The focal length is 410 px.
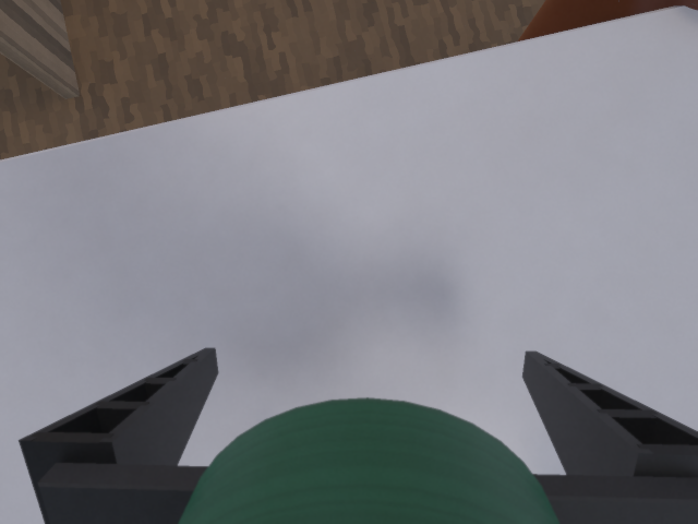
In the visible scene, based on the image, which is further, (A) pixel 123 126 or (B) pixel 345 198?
(A) pixel 123 126

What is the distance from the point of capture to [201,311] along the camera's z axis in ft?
0.580

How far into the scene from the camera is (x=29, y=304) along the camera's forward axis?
0.176m

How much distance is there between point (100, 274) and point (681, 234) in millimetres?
255

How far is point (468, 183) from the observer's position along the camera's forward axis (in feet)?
0.602

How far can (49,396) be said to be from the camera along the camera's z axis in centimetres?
17.3

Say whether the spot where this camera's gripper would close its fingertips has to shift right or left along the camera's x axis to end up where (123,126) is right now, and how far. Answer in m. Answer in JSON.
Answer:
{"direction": "left", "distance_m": 0.603}

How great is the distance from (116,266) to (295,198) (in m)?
0.082

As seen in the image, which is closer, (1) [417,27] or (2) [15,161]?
(2) [15,161]

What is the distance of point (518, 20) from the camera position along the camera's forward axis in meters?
1.138

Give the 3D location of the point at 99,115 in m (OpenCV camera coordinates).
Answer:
(-0.661, -0.389, 1.096)

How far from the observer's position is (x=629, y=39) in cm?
19.0

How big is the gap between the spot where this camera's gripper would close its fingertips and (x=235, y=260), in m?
0.077

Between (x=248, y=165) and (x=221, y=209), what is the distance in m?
0.022

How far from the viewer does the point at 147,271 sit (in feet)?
0.584

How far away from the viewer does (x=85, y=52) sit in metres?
1.109

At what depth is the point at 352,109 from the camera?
18.5 cm

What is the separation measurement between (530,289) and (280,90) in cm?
107.6

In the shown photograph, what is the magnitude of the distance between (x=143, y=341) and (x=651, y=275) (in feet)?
0.729

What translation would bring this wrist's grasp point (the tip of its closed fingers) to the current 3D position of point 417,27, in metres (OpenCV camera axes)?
(0.180, -0.674, 0.992)

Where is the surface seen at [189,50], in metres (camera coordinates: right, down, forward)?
(-0.431, -0.569, 1.114)

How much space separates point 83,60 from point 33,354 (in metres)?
1.240

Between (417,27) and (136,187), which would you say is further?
(417,27)

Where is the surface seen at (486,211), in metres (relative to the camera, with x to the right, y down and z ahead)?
(0.061, -0.022, 0.183)
